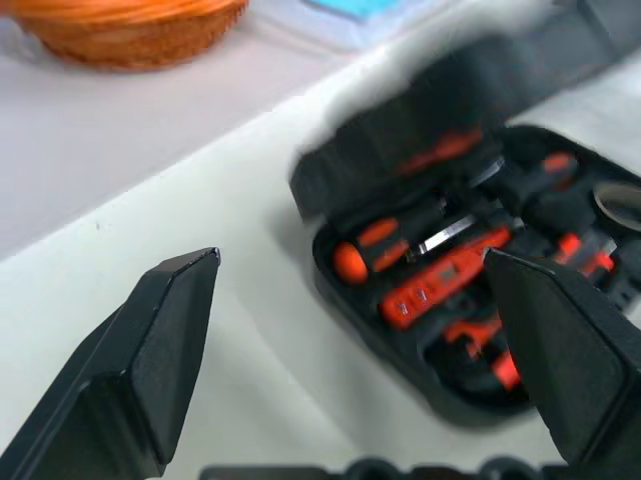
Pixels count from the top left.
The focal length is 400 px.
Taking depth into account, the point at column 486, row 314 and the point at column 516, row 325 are 115 mm apart.
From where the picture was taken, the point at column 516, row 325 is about 88 mm away.
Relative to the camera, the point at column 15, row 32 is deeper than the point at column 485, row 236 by 137 mm.
